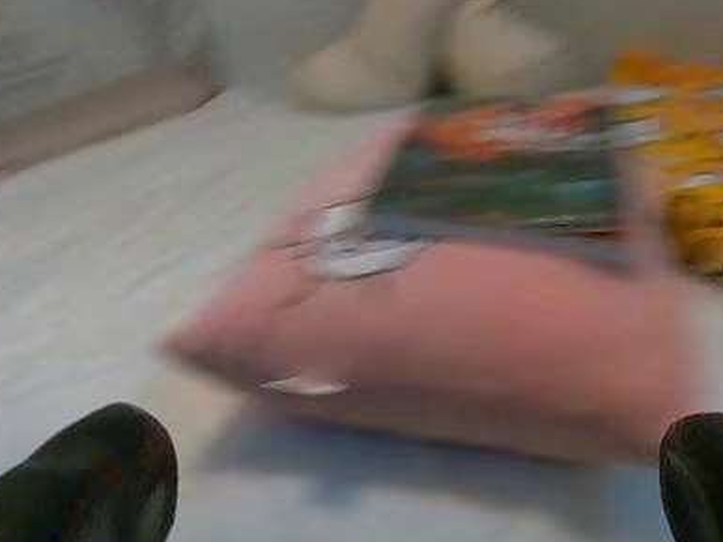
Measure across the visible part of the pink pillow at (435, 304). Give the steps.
Physical size ≈ 26.0 cm
Endpoints: (269, 243), (690, 398)
Apparent size = √((690 − 269)² + (398 − 243)²) = 449 px
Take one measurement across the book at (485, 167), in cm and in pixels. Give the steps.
Physical size ≈ 14.7 cm
Endpoints: (394, 157), (621, 183)
Apparent size = √((621 − 394)² + (183 − 157)²) = 228 px
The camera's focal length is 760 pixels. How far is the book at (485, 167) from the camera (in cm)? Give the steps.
Depth = focal length × physical size ÷ apparent size = 760 × 14.7 ÷ 228 = 49.0 cm
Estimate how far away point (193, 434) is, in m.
0.49
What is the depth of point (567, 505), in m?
0.41
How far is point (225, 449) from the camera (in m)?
0.47
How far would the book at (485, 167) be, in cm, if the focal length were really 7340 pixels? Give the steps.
Depth = focal length × physical size ÷ apparent size = 7340 × 14.7 ÷ 228 = 473.2 cm
